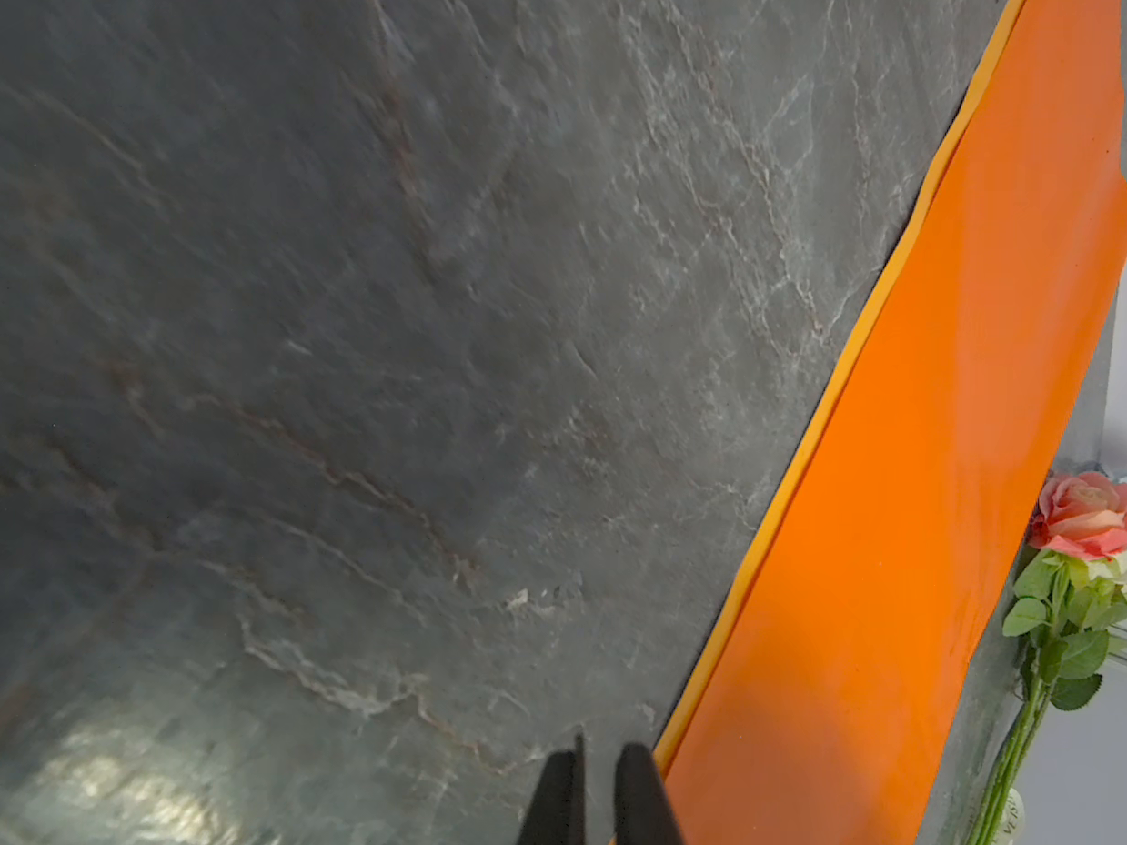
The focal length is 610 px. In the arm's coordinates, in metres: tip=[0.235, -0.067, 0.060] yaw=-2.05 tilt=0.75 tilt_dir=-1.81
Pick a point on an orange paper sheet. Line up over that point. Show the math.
Orange paper sheet: at (798, 754)
Going straight down, the gripper lands at: (423, 643)
Error right in the image ≈ 0.157 m
Error up in the image ≈ -0.119 m
Image right, in the arm's axes = (cos(yaw), sin(yaw)) = (cos(-2.05), sin(-2.05)) = (-0.461, -0.887)
Image up, in the arm's axes = (-sin(yaw), cos(yaw)) = (0.887, -0.461)
Move = error right * image right + error up * image up = 0.157 * (-0.461, -0.887) + (-0.119) * (0.887, -0.461) = (-0.178, -0.084) m
Target = tip + move = (0.235, -0.067) + (-0.178, -0.084) = (0.057, -0.151) m
Distance to move = sqrt((-0.178)^2 + (-0.084)^2) = 0.197 m
Lined up before moving (within 0.02 m)? 0.197 >= 0.02, so no
